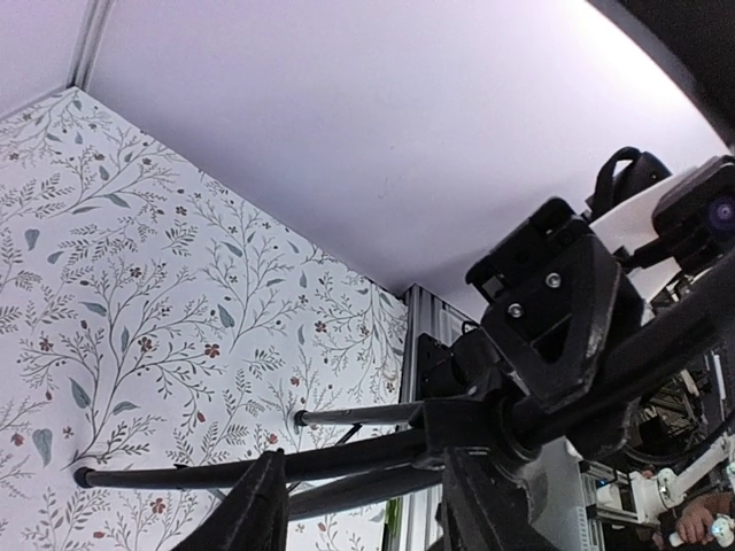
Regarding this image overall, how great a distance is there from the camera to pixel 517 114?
504 mm

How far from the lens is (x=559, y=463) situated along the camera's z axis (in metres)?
0.66

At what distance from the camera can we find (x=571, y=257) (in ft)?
0.47

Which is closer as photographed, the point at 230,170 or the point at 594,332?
the point at 594,332

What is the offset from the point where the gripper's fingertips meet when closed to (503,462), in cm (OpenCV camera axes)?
(4.7, 1.3, 2.2)

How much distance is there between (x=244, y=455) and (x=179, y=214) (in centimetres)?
32.1

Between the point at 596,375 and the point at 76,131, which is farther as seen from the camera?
the point at 76,131

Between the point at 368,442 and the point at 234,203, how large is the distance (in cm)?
50.1

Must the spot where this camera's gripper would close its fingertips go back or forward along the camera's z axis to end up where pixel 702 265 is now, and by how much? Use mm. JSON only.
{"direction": "forward", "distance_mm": 30}

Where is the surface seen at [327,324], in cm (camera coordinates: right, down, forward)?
(-5.0, 7.5, 53.7)

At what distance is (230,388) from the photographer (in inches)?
15.28

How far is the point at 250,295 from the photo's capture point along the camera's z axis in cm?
48.4

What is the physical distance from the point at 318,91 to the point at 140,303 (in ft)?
1.22

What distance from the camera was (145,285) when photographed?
0.40 m

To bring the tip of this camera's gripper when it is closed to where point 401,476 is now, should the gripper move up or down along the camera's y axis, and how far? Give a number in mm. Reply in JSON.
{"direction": "down", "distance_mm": 37}

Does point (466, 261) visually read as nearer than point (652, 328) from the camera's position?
No

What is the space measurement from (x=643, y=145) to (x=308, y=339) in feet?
1.94

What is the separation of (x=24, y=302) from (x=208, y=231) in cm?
26.3

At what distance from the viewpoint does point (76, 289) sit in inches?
13.19

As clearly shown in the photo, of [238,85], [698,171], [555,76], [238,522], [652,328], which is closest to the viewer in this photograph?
[238,522]

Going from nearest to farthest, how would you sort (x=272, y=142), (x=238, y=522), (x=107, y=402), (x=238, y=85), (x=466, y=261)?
(x=238, y=522), (x=107, y=402), (x=238, y=85), (x=272, y=142), (x=466, y=261)

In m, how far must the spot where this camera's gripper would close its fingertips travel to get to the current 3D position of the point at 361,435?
0.39

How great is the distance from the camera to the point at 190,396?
0.35 metres

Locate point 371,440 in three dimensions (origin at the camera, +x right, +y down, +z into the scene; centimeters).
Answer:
(0.3, 6.2, 13.4)

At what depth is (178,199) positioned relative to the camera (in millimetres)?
501

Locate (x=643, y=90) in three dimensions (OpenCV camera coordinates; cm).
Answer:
(41.5, -26.7, 43.7)

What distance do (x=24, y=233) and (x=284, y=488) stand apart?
43.5 cm
